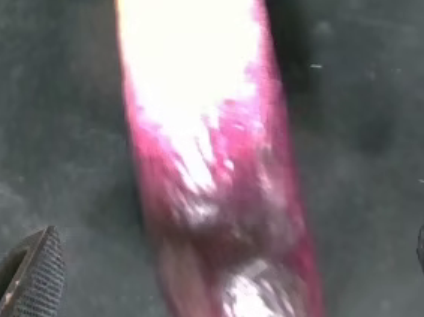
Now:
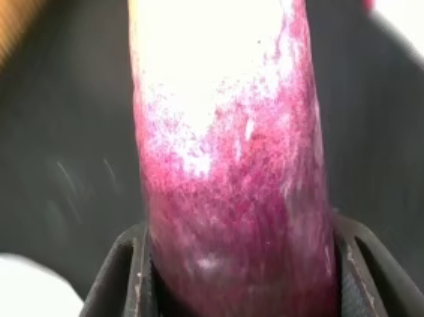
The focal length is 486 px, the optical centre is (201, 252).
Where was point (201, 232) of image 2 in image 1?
moved
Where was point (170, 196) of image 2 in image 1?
moved
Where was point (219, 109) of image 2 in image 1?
moved
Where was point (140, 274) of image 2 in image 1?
on the gripper
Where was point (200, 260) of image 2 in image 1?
moved
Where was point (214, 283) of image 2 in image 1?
moved
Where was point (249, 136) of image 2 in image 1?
moved
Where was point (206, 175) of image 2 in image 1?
moved
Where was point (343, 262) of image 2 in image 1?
on the gripper
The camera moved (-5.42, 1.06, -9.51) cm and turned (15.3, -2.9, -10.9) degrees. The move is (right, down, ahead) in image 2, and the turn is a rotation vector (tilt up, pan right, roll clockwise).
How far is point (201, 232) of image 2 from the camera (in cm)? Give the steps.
Same point in image 1: it moved, so can't triangulate
Depth ~ 9.6 cm
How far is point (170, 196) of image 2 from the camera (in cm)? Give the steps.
Same point in image 1: it moved, so can't triangulate
Depth ~ 9.6 cm
